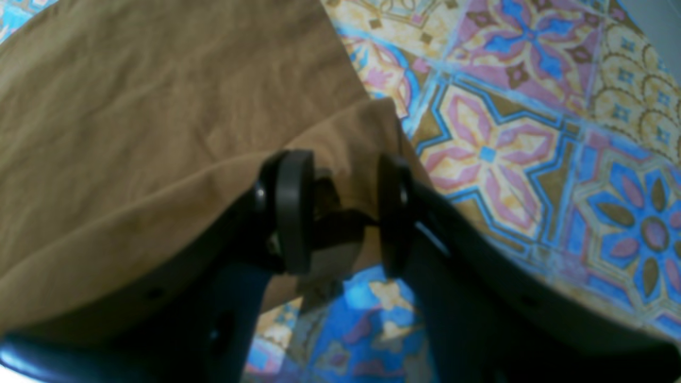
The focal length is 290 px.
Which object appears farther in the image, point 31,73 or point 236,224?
point 31,73

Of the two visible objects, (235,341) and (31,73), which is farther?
(31,73)

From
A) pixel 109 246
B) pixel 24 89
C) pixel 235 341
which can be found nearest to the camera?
pixel 235 341

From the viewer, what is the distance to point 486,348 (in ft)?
0.199

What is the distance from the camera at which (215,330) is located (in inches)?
2.65

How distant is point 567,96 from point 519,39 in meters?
0.047

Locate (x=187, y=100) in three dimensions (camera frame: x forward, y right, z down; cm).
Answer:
(17.1, -8.8, -5.4)

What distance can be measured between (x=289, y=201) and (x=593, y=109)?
19.3 cm

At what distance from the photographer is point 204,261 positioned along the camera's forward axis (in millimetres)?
66

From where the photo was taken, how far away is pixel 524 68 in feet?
0.583

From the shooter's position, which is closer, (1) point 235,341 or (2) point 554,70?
(1) point 235,341

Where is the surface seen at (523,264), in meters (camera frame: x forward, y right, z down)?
(0.142, 0.091, 0.036)

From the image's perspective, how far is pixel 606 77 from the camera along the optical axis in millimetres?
177

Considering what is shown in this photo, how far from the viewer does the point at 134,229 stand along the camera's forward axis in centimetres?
12.9

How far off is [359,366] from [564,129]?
168 millimetres

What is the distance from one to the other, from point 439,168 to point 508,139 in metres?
0.045

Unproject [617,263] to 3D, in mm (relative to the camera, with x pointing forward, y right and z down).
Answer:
(142, 139, 35)

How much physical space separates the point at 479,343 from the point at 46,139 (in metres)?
0.231

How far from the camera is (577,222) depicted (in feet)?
0.488

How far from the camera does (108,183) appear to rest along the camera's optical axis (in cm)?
15.7

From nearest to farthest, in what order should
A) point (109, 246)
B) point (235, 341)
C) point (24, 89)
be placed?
point (235, 341) < point (109, 246) < point (24, 89)

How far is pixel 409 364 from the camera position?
0.422 ft

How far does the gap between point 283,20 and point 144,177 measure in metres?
0.128
